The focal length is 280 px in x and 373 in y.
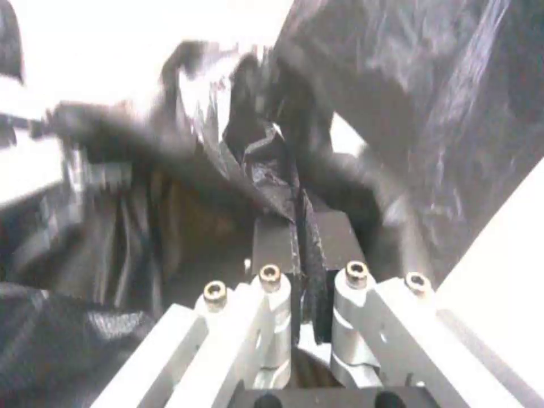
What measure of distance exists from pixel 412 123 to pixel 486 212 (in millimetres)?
105

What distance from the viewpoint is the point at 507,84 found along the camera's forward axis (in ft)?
0.862

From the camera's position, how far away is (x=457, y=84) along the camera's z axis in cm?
28.1

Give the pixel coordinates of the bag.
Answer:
[283, 192]

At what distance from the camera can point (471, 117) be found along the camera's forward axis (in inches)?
11.13

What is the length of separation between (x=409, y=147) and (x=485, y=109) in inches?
2.91

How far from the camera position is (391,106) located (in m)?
0.302

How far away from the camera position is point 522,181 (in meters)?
0.274

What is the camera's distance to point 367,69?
0.995ft

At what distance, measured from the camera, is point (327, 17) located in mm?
313

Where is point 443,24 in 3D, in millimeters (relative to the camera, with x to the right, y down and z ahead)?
(172, -135, 274)

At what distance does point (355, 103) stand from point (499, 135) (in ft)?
0.471

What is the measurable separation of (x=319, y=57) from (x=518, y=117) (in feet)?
0.663

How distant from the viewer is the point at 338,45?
0.311 metres

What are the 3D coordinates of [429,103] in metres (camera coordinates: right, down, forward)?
(0.168, -0.080, 0.292)
